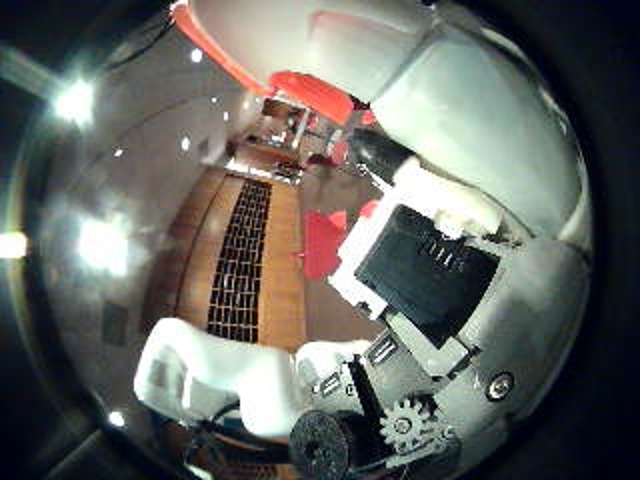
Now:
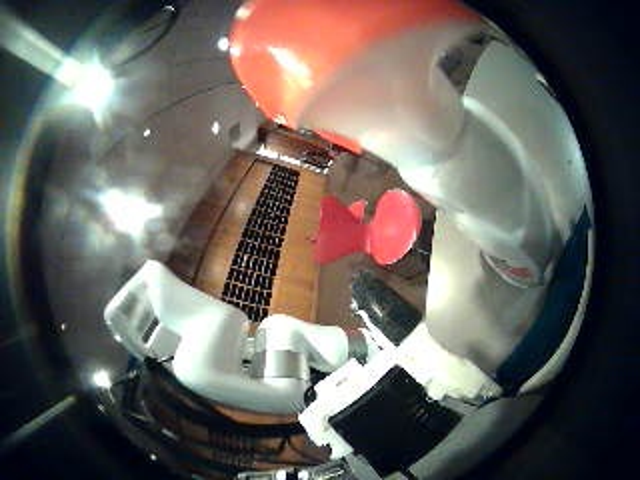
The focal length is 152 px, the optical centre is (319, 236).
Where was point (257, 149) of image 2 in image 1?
[226, 163]
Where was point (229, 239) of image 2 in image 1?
[207, 260]
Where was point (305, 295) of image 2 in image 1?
[291, 309]
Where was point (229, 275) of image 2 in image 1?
[211, 298]
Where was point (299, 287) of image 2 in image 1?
[284, 302]
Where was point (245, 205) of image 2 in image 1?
[219, 222]
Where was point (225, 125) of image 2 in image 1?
[194, 140]
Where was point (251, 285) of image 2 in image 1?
[235, 305]
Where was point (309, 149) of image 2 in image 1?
[279, 160]
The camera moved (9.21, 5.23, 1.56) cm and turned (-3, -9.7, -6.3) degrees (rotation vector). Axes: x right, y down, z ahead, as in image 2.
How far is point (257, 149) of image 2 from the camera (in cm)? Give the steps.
In image 1: (226, 163)
Lens distortion: too large to triangulate
Depth ≈ 406.6 cm
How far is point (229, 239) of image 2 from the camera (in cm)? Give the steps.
In image 1: (207, 260)
Lens distortion: too large to triangulate
Depth ≈ 260.0 cm
